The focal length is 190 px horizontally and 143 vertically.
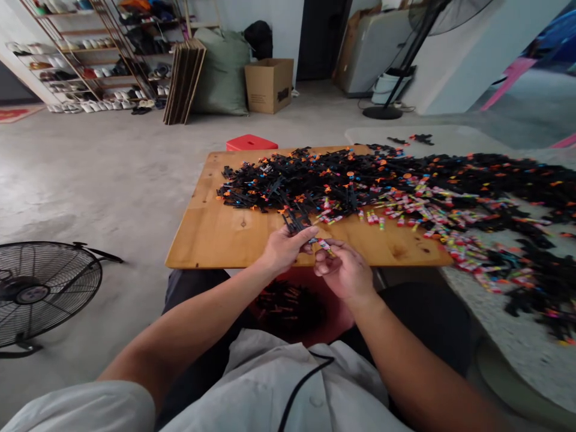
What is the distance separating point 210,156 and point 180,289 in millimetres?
692

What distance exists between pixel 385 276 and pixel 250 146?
1.152 m

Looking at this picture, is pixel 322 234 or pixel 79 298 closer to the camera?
pixel 322 234

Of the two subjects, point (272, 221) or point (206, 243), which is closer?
point (206, 243)

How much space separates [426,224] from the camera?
54.7 cm

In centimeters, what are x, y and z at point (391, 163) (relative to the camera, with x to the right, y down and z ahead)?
(31.5, -21.5, 64.4)

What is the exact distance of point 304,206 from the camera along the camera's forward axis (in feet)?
1.843

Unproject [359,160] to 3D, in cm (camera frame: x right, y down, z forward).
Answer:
(21.6, -22.7, 63.2)

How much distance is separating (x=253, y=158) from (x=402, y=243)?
62.9 centimetres

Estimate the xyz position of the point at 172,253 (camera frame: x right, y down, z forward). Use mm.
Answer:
(-304, 130, 462)

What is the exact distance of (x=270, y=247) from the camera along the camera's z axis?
0.349m

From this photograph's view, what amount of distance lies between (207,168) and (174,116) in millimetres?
2347

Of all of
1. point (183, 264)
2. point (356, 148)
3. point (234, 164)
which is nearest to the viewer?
point (183, 264)

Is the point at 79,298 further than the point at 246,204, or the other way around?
the point at 79,298

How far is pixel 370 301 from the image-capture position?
1.079 feet

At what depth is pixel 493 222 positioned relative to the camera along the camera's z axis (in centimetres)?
63.1

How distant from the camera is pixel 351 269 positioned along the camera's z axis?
338 mm

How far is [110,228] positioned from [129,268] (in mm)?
454

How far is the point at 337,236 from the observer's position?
1.741 ft

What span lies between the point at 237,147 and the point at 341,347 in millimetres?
1271

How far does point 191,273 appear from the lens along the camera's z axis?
0.435 m

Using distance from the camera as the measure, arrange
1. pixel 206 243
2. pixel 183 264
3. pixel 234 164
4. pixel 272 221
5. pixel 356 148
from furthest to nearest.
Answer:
1. pixel 356 148
2. pixel 234 164
3. pixel 272 221
4. pixel 206 243
5. pixel 183 264

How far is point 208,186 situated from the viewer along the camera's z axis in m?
0.647
